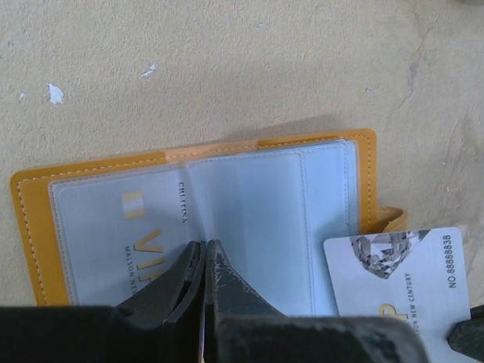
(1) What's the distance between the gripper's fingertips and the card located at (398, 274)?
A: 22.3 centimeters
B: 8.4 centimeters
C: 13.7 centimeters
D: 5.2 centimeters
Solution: B
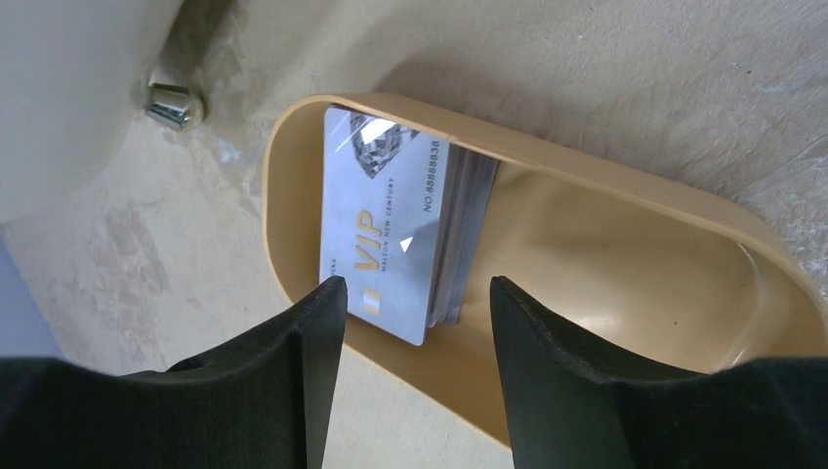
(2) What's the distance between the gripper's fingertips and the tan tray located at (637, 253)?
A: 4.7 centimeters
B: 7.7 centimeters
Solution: B
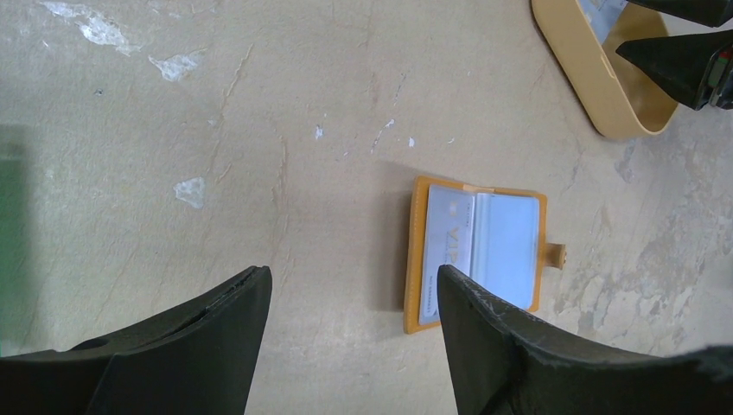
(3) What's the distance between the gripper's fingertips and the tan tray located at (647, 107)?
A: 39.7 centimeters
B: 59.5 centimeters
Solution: A
